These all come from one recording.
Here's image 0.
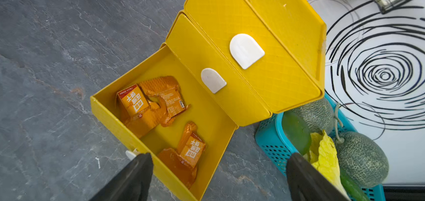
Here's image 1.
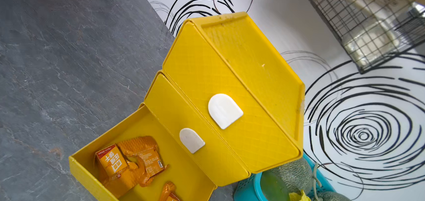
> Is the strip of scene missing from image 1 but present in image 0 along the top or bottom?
Bottom
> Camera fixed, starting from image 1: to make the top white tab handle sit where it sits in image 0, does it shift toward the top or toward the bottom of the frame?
Toward the top
